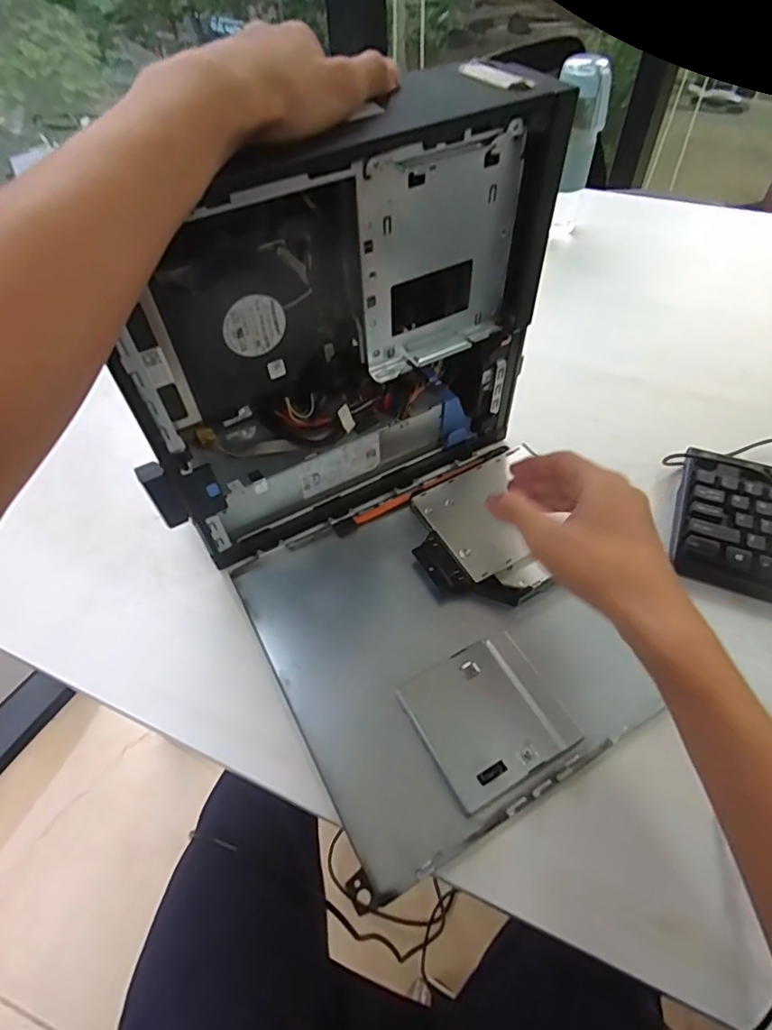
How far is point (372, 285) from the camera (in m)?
0.36
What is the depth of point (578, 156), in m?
0.70
